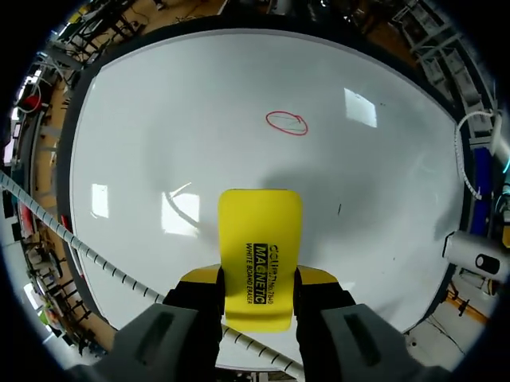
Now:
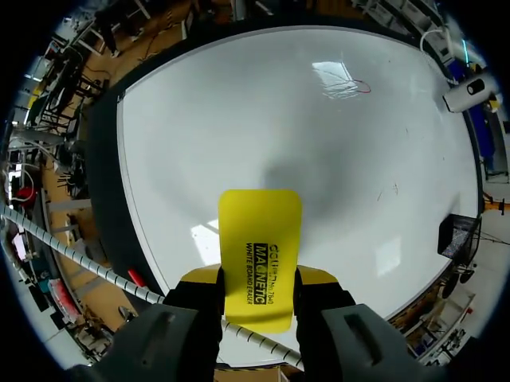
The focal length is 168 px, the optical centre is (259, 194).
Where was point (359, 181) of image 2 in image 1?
[214, 240]
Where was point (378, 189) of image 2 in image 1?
hidden
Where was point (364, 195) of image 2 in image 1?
[215, 257]
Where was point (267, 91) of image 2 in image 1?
[166, 108]
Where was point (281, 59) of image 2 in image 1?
[205, 70]
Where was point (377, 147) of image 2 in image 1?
hidden
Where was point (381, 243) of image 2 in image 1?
hidden
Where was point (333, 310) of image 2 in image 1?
on the gripper
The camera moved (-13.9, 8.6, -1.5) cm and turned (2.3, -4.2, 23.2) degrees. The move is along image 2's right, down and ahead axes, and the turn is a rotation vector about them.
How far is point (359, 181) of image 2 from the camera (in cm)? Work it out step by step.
Match in image 1: (214, 240)
Lens distortion: too large to triangulate
Estimated depth ≈ 18.6 cm
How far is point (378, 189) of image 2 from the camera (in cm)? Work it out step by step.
Match in image 1: hidden, so can't triangulate
Estimated depth ≈ 18.5 cm
